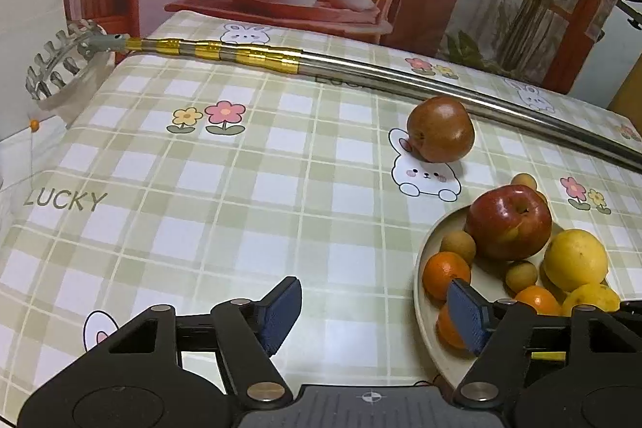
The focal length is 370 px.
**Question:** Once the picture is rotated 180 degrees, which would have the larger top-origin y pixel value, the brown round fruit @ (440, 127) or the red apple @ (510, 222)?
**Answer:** The brown round fruit

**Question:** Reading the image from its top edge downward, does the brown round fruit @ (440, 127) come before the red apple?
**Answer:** Yes

